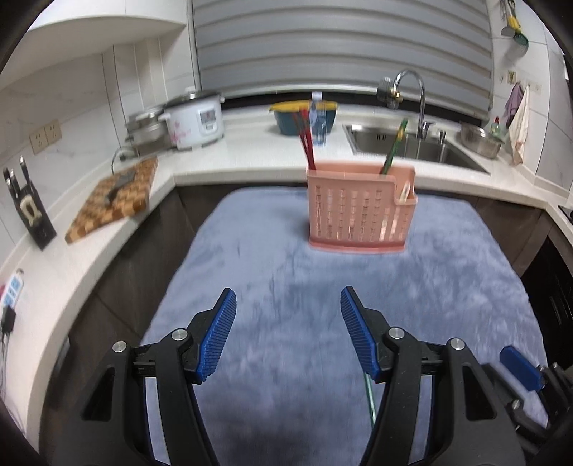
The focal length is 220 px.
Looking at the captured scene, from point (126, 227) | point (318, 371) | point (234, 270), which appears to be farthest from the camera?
point (126, 227)

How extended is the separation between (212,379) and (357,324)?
22.9 centimetres

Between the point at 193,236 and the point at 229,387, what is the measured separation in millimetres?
657

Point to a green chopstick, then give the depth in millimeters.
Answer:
(368,397), 189 millimeters

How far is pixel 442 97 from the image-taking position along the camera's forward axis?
30.91 inches

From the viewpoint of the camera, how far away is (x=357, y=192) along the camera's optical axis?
1.026 feet

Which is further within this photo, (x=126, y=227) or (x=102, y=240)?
(x=126, y=227)

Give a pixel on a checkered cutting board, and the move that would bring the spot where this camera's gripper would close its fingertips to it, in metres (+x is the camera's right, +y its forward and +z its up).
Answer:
(114, 198), offset (-0.486, 0.347, 0.130)

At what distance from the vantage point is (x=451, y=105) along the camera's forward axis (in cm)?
79.6

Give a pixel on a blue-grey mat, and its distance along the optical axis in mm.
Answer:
(286, 272), 356 mm

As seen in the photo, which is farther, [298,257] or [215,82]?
[215,82]

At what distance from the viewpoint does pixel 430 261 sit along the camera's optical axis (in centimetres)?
33.3

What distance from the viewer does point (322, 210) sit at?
34.9 centimetres

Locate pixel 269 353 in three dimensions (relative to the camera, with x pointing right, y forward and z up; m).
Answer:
(-0.022, 0.249, -0.153)

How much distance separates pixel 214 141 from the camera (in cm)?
84.2

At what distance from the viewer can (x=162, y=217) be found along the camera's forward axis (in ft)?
1.941

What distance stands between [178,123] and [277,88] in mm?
527

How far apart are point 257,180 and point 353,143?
0.367 meters

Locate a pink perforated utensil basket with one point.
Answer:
[360, 211]

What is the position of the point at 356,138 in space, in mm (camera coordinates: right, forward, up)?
(325, 924, 435)

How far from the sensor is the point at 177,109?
0.659 meters
